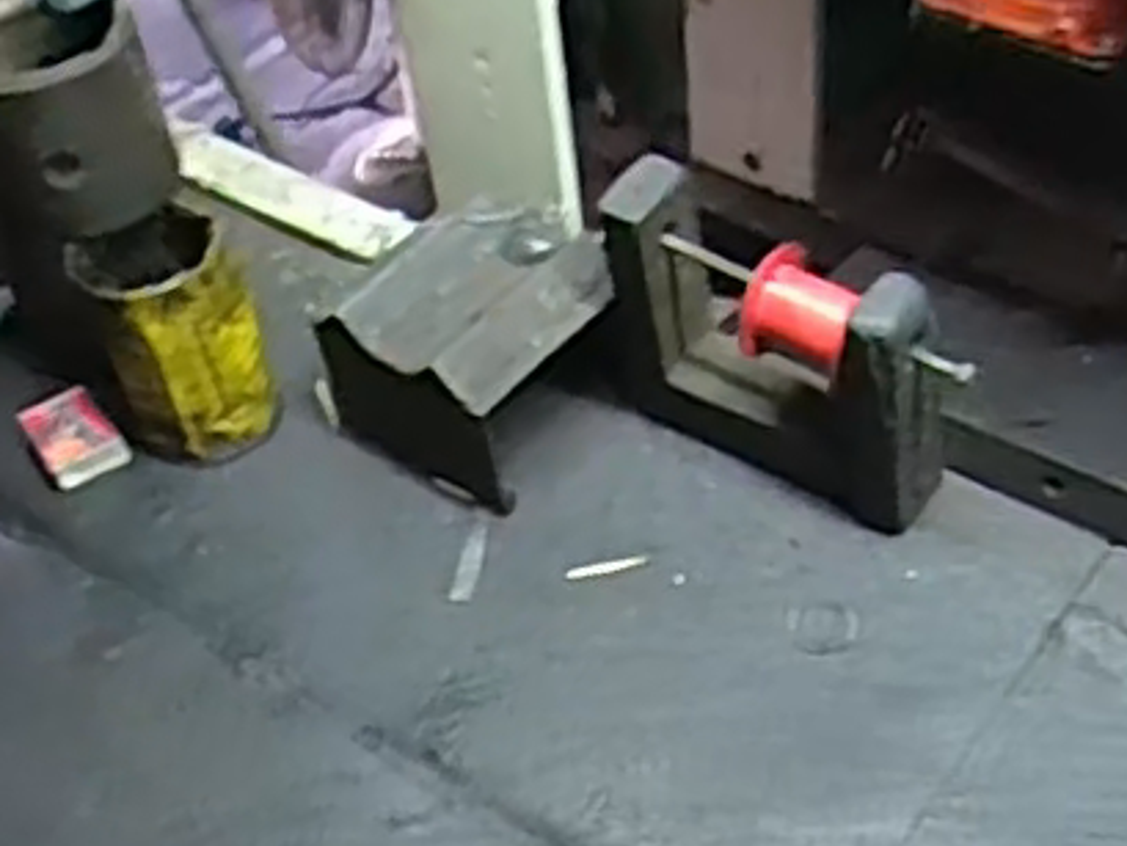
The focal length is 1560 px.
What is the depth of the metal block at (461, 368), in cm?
80.2
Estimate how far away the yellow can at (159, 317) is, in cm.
79.7
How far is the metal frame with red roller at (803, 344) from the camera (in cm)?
75.1
